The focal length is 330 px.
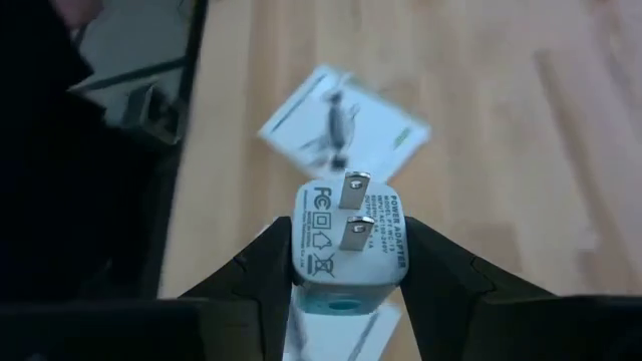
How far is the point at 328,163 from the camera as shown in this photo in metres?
0.271

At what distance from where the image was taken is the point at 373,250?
3.48 inches

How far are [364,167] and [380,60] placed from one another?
0.364ft

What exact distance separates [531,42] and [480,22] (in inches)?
1.79

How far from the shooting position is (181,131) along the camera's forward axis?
32.5cm

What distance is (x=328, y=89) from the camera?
29.9 cm

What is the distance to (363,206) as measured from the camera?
3.75 inches

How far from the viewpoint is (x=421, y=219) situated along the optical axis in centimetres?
23.3

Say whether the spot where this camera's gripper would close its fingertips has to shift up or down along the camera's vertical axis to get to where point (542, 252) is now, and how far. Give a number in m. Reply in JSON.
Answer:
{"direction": "down", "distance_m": 0.026}

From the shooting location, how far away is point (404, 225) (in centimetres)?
9.3

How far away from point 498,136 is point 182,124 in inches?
11.26

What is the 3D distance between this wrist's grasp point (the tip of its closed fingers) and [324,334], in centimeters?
13.7

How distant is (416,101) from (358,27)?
11.0cm

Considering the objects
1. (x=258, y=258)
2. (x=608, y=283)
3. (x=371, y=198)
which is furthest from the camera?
(x=608, y=283)

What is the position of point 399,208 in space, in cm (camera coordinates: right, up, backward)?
(2.3, -0.8, -9.7)

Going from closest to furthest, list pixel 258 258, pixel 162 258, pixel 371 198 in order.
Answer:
pixel 258 258
pixel 371 198
pixel 162 258

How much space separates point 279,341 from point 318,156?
0.664 ft

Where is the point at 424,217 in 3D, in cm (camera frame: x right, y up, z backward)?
(7.4, -2.5, -23.3)

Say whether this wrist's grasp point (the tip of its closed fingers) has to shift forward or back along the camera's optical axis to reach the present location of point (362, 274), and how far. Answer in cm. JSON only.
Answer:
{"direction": "back", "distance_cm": 2.4}

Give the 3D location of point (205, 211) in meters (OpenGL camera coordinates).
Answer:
(-0.103, -0.026, -0.291)

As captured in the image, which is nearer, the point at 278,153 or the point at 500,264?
the point at 500,264

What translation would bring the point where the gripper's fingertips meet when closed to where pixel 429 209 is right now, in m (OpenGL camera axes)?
(0.068, -0.001, -0.125)

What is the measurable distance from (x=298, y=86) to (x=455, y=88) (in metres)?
0.142

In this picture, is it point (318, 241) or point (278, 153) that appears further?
point (278, 153)

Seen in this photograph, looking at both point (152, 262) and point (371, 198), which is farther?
point (152, 262)

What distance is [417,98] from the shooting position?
0.273m

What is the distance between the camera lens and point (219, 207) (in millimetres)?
288
